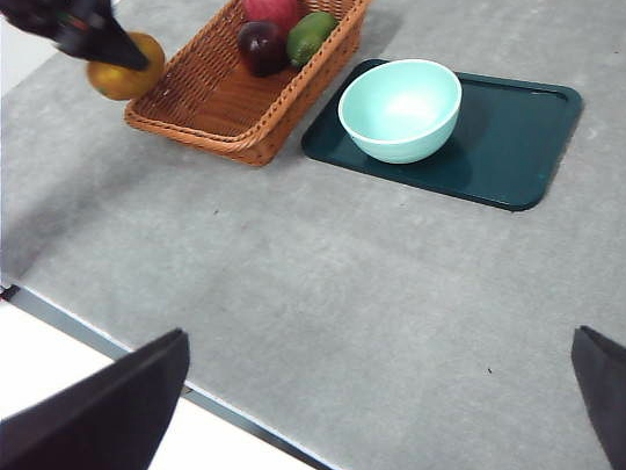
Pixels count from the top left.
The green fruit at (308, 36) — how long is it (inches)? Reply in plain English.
At full length, the green fruit at (308, 36) measures close to 2.8 inches.
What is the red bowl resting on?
The bowl is pale mint green, not red; it's on a dark tray.
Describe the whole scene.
A grey tabletop holds a brown basket with several pieces of fruit or imitation fruit, and beside it a pale bowl sits on a dark tray. At the upper left, a dark gripper-like object is at a round orange item by the basket. Dark, blurry jaws show at the lower left and right edges.
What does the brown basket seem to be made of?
It seems to be made of woven wicker or a wicker-like material.
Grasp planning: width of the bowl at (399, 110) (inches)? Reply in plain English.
The width of the bowl at (399, 110) is 4.6 inches.
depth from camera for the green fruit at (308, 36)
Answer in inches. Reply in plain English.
The photo places the green fruit at (308, 36) at a depth of 24.0 inches.
